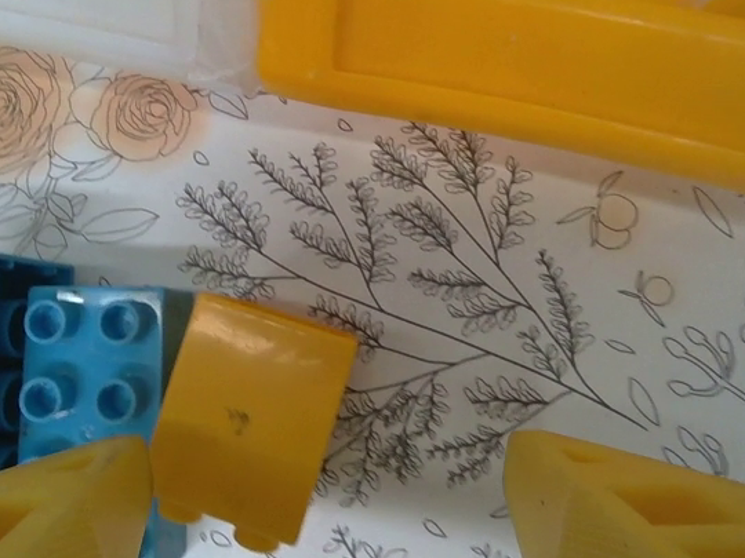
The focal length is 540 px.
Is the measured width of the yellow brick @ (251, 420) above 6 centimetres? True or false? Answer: false
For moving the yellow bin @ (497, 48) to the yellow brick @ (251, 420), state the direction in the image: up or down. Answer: down
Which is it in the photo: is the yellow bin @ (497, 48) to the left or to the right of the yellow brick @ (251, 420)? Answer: right
